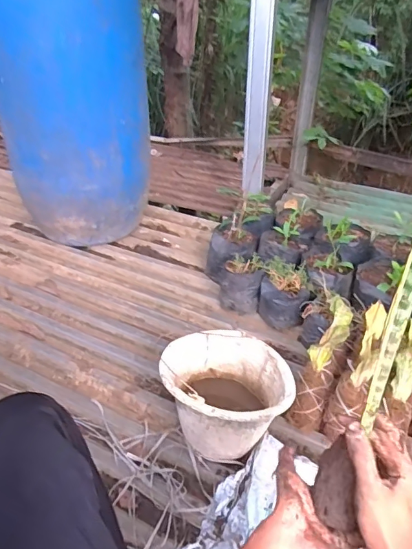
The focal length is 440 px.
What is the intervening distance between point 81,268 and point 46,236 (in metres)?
0.237

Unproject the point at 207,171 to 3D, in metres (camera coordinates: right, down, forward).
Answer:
(0.009, -0.477, 2.043)

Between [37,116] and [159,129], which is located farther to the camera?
[159,129]

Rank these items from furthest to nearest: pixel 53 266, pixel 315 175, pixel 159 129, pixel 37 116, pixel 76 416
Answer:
pixel 159 129 → pixel 315 175 → pixel 53 266 → pixel 37 116 → pixel 76 416

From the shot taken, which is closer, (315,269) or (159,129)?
(315,269)

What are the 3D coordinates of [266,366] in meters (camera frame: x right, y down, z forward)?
(0.120, 0.183, 0.887)

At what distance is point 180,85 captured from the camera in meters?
2.259

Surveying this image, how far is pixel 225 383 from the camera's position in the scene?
0.950m

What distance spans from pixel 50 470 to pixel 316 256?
91.0 cm

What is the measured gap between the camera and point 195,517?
77.9 cm

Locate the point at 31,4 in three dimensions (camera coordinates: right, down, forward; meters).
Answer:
(-0.430, -0.666, 1.093)

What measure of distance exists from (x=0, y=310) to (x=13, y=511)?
35.81 inches

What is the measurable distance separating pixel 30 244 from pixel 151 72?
1.144 metres

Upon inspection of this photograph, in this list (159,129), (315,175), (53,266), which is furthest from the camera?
(159,129)

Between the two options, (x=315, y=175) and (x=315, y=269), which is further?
(x=315, y=175)

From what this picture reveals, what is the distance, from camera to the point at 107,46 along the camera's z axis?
117.2cm

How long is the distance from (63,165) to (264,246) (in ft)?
2.151

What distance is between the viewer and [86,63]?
118.3 cm

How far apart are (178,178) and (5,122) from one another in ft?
2.622

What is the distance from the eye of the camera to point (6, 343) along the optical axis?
44.75 inches

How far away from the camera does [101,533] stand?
430 millimetres

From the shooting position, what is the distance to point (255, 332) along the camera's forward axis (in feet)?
3.887

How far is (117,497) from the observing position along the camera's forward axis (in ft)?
2.619
